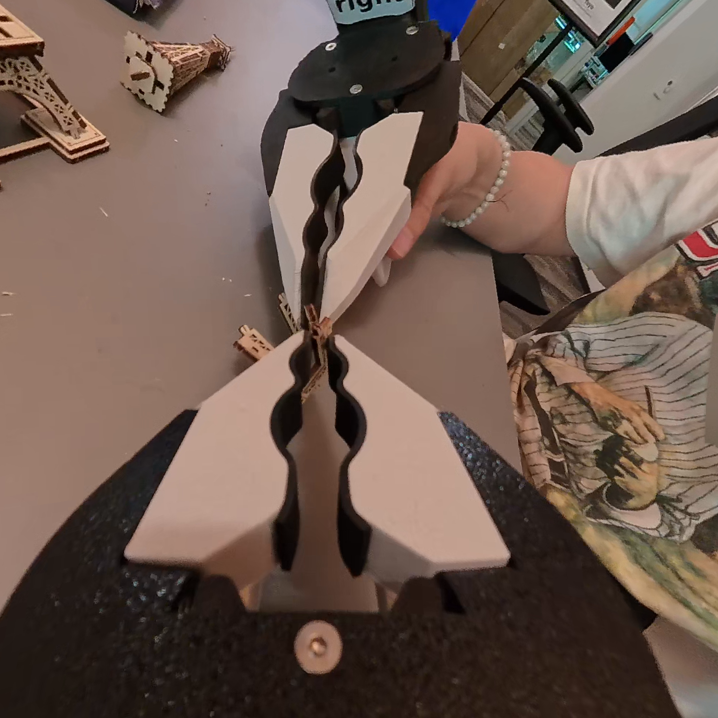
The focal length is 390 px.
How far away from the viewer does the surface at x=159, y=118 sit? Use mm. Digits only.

219

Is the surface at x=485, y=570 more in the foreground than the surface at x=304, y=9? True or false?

True.

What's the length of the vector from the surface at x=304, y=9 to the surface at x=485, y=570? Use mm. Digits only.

570

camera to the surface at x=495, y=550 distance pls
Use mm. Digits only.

66

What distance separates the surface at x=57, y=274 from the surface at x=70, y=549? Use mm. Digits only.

124

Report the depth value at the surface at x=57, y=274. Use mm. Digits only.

141

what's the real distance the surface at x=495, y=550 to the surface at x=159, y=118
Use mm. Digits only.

264

